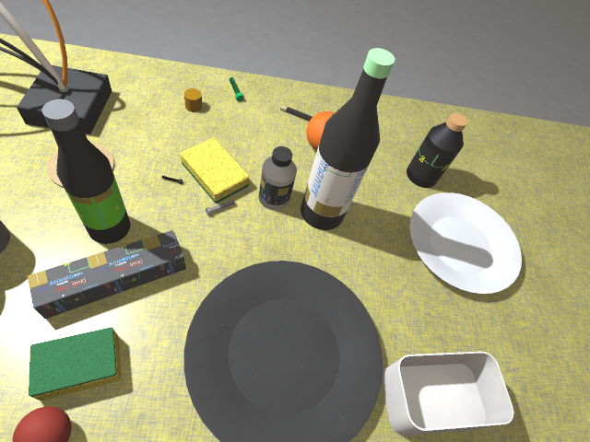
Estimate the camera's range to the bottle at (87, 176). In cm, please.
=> 46.9 cm
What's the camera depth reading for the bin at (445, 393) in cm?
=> 54.3 cm
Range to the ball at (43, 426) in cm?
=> 41.1 cm
